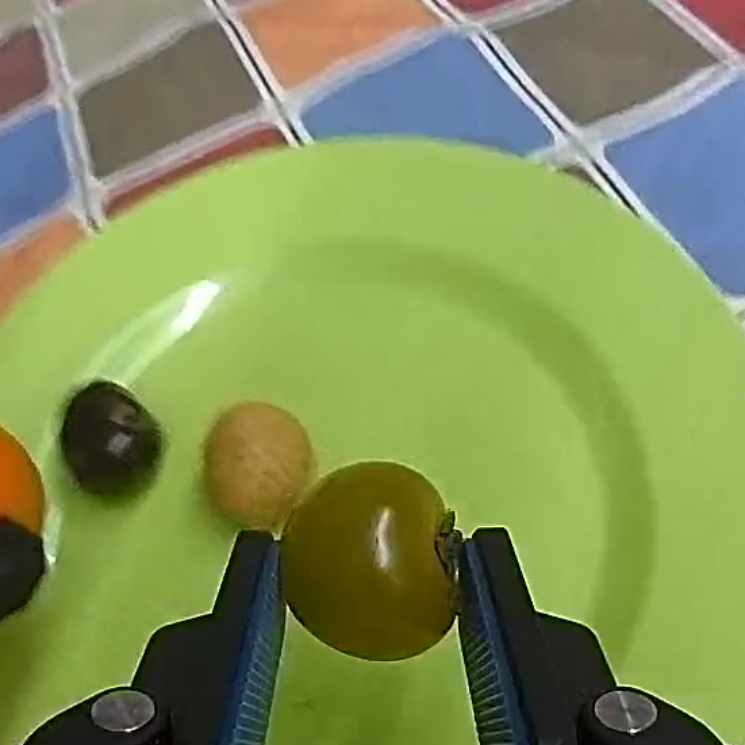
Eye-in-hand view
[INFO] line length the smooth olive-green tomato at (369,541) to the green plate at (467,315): 11.2 cm
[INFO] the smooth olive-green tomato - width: 2.5 cm
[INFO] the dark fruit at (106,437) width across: 2.8 cm
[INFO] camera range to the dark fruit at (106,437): 19.6 cm
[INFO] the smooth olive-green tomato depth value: 11.3 cm
